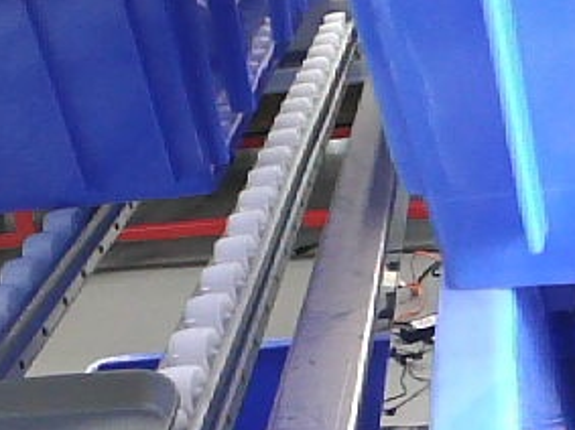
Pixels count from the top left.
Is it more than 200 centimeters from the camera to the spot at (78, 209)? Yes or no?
no
